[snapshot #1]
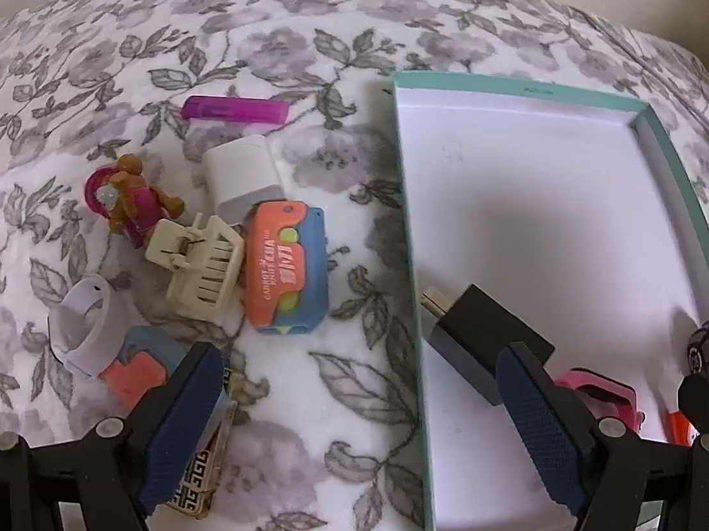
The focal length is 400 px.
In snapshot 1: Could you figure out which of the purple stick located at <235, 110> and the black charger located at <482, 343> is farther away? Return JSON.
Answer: {"result": "purple stick"}
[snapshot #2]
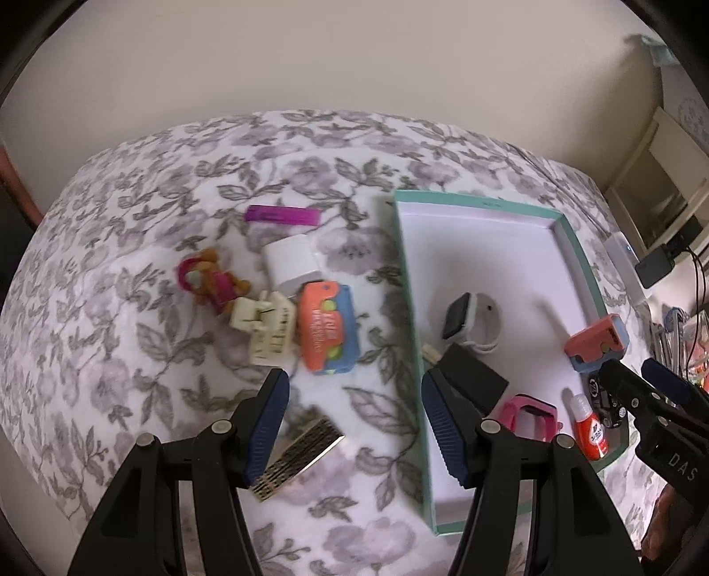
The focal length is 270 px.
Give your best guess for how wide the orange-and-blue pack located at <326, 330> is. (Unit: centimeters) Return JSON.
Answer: {"result_cm": 4.4}
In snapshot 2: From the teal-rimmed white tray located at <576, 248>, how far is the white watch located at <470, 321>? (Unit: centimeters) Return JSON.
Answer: {"result_cm": 20.9}
